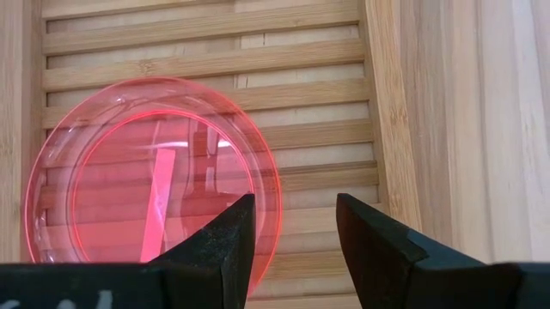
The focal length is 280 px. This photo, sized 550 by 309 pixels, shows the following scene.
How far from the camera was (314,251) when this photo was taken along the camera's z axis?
172mm

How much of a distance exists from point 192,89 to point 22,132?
4.29 inches

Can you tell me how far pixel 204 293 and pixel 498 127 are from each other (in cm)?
20.6

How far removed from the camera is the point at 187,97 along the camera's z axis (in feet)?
0.608

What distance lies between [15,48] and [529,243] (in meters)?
0.345

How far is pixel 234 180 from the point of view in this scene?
0.179 metres

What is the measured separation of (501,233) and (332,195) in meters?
0.106

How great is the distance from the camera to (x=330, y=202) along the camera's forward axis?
0.572ft

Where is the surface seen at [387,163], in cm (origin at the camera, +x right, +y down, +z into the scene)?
(6.6, 0.5, 16.2)

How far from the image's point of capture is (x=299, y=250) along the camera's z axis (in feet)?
0.565

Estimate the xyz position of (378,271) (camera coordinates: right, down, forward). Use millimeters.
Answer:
(28, 31, 74)

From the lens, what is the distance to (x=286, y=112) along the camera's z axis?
18.2 centimetres

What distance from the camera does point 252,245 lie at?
3.69 inches

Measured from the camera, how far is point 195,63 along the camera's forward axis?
7.37 inches
